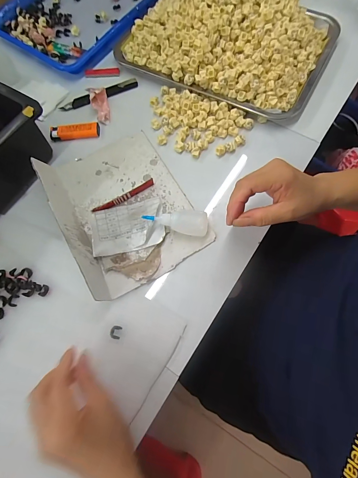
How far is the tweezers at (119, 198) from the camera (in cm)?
38.9
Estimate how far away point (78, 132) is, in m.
0.432
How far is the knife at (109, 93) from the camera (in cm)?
46.2
